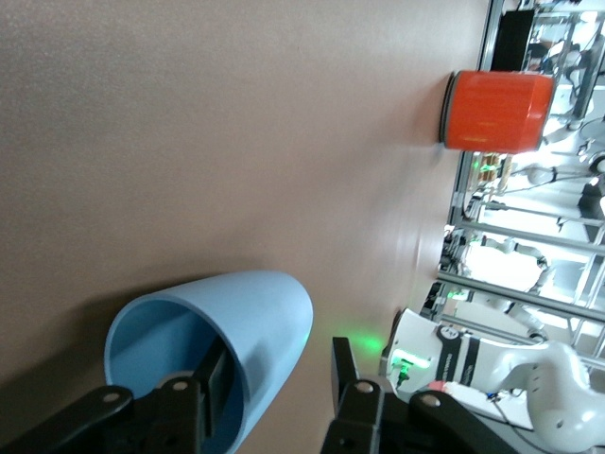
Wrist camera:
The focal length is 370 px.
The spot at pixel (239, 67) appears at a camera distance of 8.3 inches.
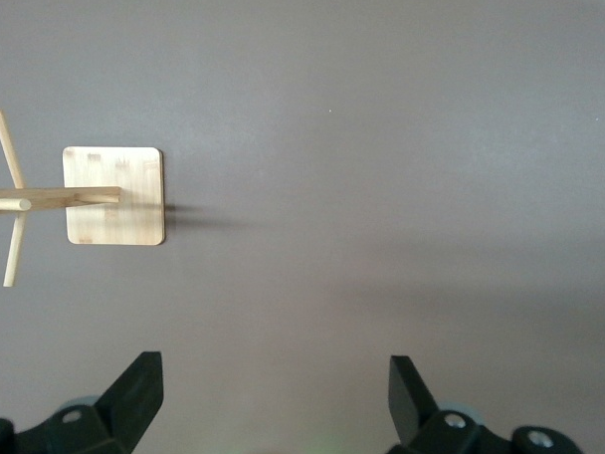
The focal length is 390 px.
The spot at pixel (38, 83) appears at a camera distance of 24.5 inches.
